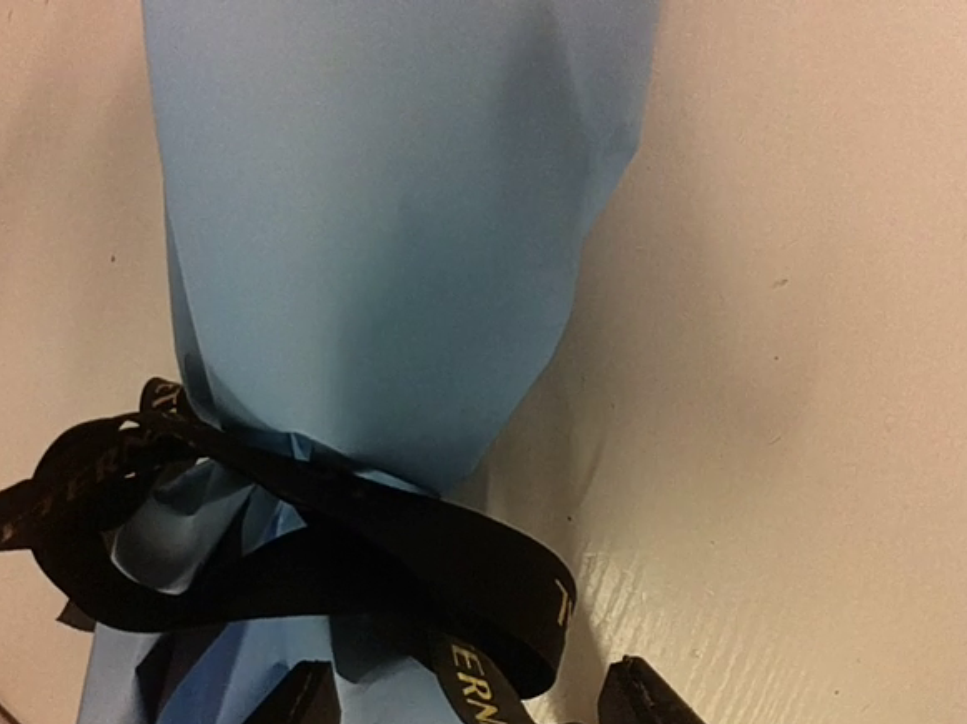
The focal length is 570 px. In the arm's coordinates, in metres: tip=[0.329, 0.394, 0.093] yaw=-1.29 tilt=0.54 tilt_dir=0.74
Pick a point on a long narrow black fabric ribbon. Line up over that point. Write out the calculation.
Long narrow black fabric ribbon: pixel (458, 578)
Going straight down, the gripper lands at: (501, 648)
Gap right in the picture: about -0.008 m
Gap up in the picture: about 0.016 m
Picture right, in the arm's axes = (cos(yaw), sin(yaw)) = (cos(-1.29), sin(-1.29)) = (0.277, -0.961)
Picture up, in the arm's axes = (-sin(yaw), cos(yaw)) = (0.961, 0.277)
Move = gap right * picture right + gap up * picture up = -0.008 * (0.277, -0.961) + 0.016 * (0.961, 0.277) = (0.013, 0.012) m
Target = tip + move = (0.329, 0.394) + (0.013, 0.012) = (0.342, 0.406) m
Distance to move = sqrt(0.013^2 + 0.012^2) = 0.018 m
Lined up before the move (within 0.02 m)? 0.018 < 0.02, so yes
